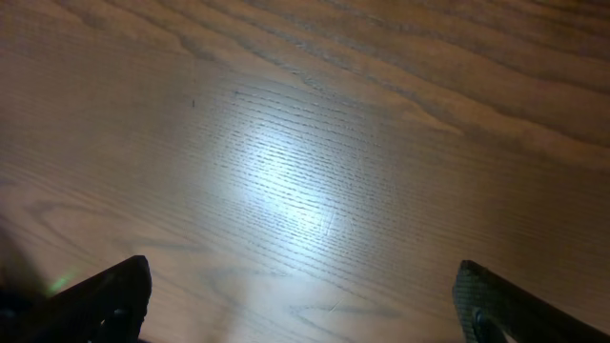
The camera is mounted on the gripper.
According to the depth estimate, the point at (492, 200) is 22cm from the camera.
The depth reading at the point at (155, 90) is 24cm.
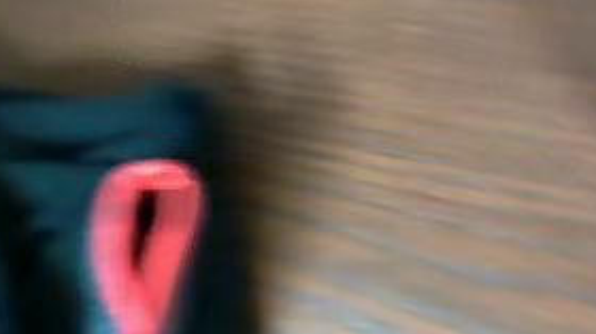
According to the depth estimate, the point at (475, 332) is 25cm from the camera.
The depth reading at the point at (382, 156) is 27cm.
